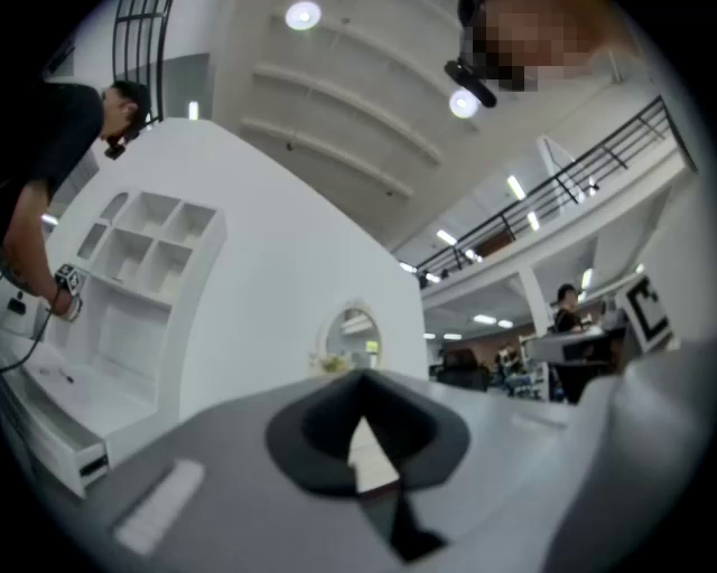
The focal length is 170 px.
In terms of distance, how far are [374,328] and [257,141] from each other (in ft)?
18.230

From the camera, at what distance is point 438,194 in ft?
15.050

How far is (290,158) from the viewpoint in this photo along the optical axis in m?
3.901

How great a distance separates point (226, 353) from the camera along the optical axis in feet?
2.608

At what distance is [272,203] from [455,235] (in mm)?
6090

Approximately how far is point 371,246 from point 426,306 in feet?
10.367

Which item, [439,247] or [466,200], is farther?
[439,247]

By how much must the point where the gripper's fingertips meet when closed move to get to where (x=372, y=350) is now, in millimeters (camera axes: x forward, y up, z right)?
(1163, -454, 95)

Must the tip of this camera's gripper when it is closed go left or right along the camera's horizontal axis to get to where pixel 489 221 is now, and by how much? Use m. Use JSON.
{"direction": "right", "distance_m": 2.916}

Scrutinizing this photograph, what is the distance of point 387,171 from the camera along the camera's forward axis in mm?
4562

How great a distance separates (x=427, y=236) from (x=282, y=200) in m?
5.411

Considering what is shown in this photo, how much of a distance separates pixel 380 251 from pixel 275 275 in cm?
107.9

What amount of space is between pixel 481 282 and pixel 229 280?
4.001 metres

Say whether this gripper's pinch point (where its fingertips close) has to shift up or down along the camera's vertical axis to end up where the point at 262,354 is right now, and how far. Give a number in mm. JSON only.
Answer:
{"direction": "down", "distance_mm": 356}

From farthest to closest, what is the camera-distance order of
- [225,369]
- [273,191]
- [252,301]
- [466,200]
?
[466,200], [273,191], [252,301], [225,369]

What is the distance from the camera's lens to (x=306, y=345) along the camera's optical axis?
105.0cm

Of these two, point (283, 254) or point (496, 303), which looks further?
point (496, 303)

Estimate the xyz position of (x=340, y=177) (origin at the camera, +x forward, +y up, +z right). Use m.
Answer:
(4.566, 3.295, -0.583)

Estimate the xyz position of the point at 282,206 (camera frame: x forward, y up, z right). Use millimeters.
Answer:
(1357, 717, -684)

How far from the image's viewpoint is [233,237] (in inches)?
41.13

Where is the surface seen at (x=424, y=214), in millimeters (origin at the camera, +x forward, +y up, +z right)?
(5057, 2348, 2101)

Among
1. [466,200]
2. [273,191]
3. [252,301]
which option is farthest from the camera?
[466,200]

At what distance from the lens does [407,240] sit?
18.623ft

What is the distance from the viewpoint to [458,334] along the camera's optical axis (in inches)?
239.49

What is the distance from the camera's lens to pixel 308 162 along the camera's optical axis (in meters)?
4.088

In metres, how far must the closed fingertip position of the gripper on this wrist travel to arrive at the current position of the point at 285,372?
1.046
